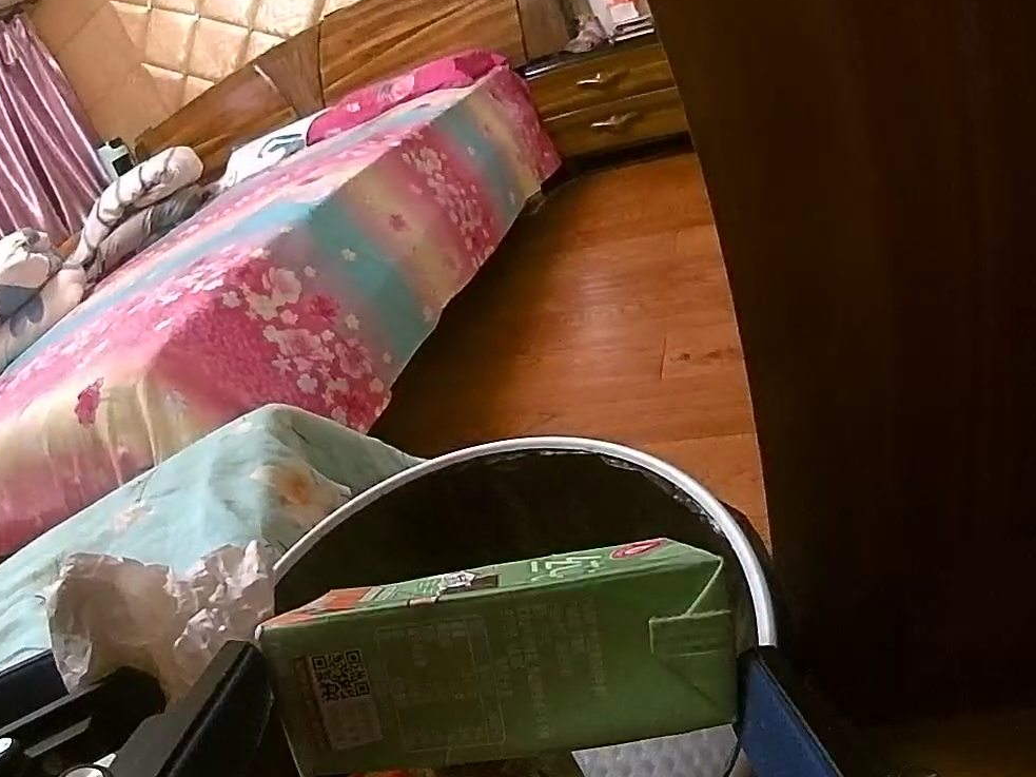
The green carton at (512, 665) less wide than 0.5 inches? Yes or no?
no
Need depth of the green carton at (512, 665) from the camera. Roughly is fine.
10 centimetres
